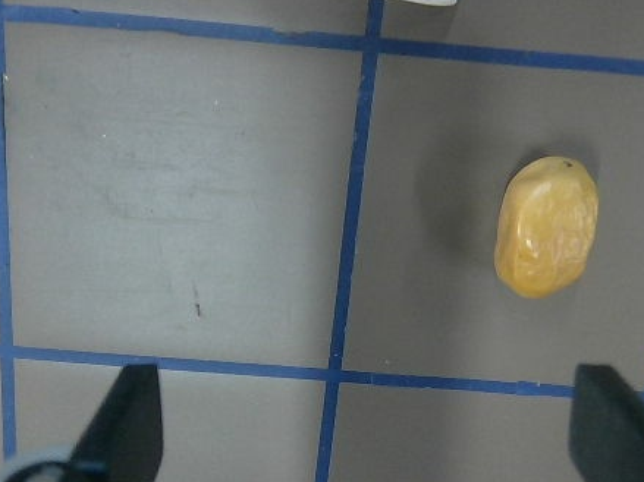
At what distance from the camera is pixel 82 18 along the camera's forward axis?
416 millimetres

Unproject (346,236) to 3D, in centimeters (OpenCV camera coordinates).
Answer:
(1.7, -0.3, 45.8)

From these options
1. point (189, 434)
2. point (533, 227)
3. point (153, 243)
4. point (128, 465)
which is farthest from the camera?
point (189, 434)

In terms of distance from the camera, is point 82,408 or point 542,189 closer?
point 542,189

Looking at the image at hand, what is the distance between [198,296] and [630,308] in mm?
302

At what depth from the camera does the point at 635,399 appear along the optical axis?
0.127 m

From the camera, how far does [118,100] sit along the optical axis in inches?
16.87

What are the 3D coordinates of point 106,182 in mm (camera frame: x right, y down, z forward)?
(-140, -38, 439)

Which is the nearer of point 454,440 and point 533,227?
point 533,227

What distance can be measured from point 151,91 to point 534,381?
33.2 cm

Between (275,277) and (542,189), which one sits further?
(275,277)

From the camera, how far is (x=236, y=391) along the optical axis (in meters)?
0.479

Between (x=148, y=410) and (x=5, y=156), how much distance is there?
35.3cm

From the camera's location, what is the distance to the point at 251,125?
1.439 ft

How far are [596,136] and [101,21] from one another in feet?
1.080

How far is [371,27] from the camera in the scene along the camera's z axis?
42.8 cm

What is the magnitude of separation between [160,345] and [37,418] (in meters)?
0.101

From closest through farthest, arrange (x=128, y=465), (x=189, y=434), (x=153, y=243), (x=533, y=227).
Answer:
(x=128, y=465), (x=533, y=227), (x=153, y=243), (x=189, y=434)

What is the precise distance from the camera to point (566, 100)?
44.7cm

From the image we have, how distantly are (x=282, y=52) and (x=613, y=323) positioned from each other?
298 mm

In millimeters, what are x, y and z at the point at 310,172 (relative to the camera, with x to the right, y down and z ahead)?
(-8, -46, 448)

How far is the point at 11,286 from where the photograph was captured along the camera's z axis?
45.1 cm

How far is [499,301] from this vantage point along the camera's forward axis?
475 millimetres
